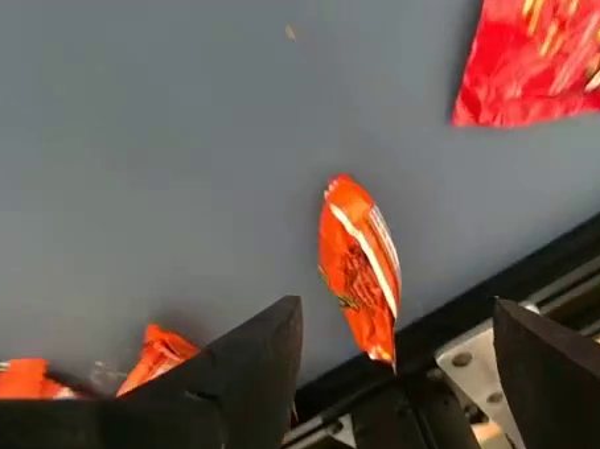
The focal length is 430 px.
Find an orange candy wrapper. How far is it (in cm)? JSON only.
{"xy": [357, 255], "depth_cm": 14.2}
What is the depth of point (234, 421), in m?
0.06
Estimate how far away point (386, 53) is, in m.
0.12
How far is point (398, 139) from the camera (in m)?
0.14
